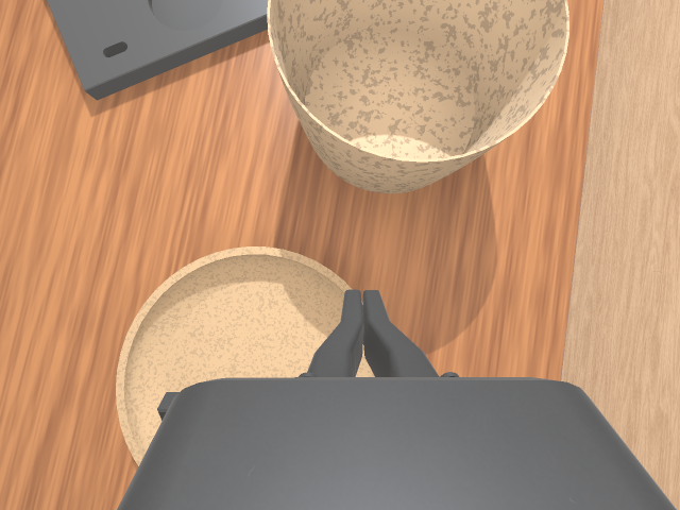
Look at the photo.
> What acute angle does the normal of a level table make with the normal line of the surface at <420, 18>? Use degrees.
82
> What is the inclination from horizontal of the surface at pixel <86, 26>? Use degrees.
0
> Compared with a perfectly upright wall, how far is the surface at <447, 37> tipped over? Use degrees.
8
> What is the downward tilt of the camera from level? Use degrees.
85
